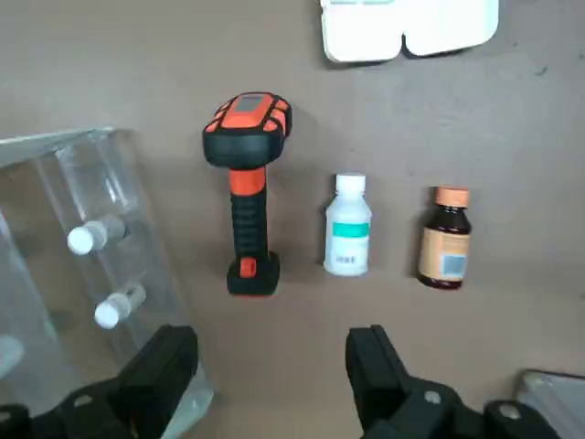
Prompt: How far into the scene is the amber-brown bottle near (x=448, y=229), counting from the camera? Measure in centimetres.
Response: 34.0 cm

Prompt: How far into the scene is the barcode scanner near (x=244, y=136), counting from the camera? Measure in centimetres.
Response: 27.4 cm

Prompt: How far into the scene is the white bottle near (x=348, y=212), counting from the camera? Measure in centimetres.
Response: 34.3 cm

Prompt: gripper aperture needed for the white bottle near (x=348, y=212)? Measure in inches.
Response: 1.6 in

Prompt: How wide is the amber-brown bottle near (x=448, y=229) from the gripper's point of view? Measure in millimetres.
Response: 42 mm

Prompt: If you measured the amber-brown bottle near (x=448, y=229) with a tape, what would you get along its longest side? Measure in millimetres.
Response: 100 mm

